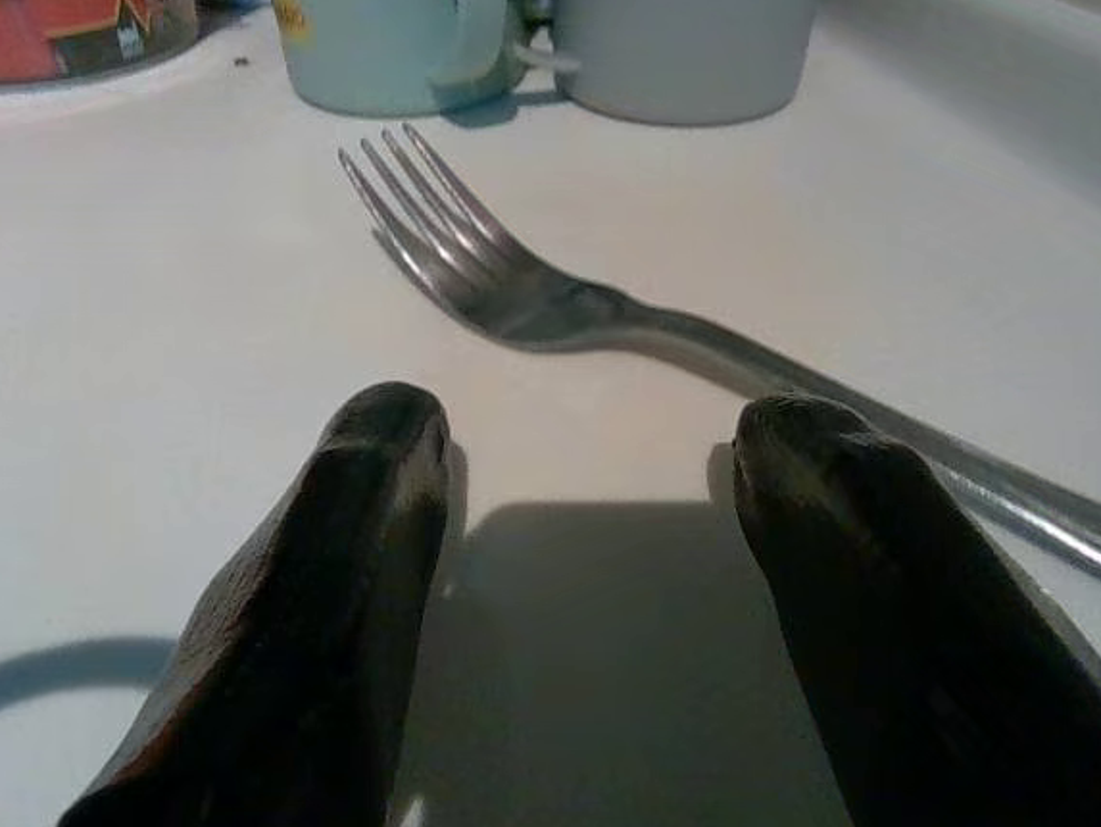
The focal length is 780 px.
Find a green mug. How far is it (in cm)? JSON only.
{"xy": [402, 4], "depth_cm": 21.2}
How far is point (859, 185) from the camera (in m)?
0.20
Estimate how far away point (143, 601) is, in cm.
10.5
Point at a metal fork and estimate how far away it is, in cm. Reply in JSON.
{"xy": [448, 243], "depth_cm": 16.9}
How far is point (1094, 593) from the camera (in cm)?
10.2
